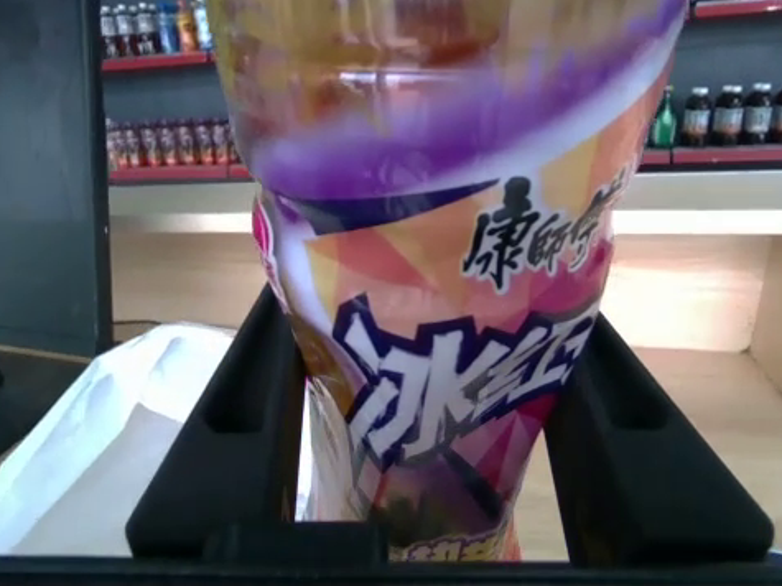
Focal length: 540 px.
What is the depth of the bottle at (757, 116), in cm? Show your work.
Real span ≈ 17.0 cm
Edges: (755, 143), (760, 82)
Span in pixels = √((760 - 755)² + (143 - 82)²) = 61 px
Depth = focal length · real span / span in pixels = 540 · 17.0 / 61 = 150.5 cm
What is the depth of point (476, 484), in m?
0.092
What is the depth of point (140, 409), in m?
0.312
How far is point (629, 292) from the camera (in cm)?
48.4
